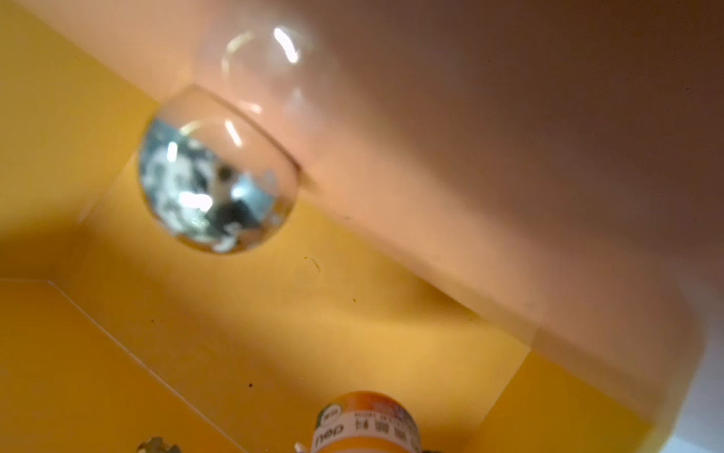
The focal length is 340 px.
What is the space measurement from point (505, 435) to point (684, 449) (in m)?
0.216

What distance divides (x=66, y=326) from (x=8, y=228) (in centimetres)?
4.4

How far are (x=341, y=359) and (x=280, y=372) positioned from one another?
0.099 feet

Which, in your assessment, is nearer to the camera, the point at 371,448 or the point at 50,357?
the point at 371,448

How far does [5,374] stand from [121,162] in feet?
0.301

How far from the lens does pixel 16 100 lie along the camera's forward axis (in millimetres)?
113

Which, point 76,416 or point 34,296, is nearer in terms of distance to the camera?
point 76,416

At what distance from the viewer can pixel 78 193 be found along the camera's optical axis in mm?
152

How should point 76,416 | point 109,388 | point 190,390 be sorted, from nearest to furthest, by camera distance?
point 76,416, point 109,388, point 190,390

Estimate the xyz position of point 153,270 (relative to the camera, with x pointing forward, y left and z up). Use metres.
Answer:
(0.166, 0.103, -0.021)

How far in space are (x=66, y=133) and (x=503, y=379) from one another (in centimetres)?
20.3

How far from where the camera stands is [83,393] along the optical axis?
0.122 m

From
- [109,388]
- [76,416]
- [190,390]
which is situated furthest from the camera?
[190,390]

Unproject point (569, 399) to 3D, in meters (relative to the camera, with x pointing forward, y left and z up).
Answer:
(0.113, -0.071, -0.055)

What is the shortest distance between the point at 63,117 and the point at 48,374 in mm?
88

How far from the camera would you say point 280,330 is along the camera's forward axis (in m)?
0.161

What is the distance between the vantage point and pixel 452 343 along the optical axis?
0.513 feet

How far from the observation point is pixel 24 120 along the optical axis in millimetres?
118

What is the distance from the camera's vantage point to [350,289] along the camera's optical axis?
0.535 ft

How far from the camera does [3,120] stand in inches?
4.44

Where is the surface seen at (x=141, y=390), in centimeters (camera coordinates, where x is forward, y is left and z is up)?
(14.4, 9.8, -6.8)

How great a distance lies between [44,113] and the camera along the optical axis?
122 millimetres

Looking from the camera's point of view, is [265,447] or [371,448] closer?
[371,448]
